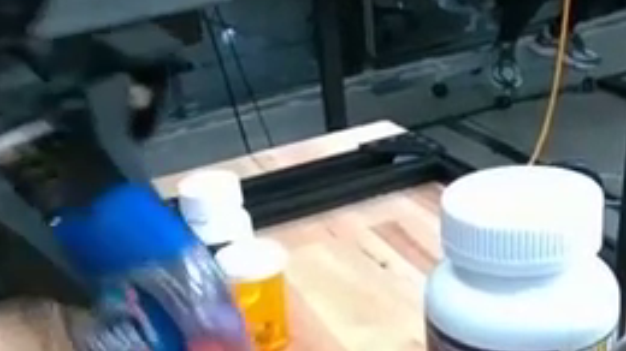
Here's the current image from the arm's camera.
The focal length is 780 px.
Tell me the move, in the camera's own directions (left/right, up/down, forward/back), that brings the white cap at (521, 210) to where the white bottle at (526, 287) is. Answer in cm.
0.2 to the right / 2.4 down / 0.0 forward
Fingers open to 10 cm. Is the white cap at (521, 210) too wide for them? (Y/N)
N
